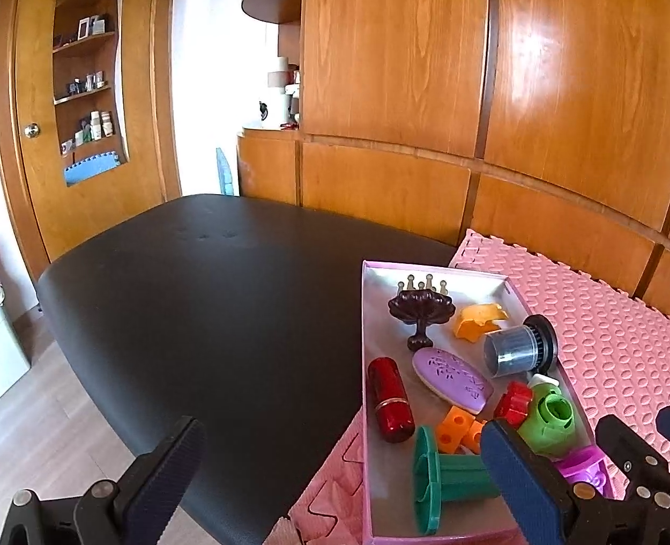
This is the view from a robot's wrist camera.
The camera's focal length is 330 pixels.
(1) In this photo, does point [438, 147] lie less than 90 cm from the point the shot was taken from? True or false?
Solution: True
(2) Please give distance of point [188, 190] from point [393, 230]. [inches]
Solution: 63.5 in
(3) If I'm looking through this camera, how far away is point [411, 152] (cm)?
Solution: 59.6 cm
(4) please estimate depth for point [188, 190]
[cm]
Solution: 182.5 cm
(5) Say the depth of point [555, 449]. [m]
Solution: 0.174 m
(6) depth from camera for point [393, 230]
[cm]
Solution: 63.0 cm
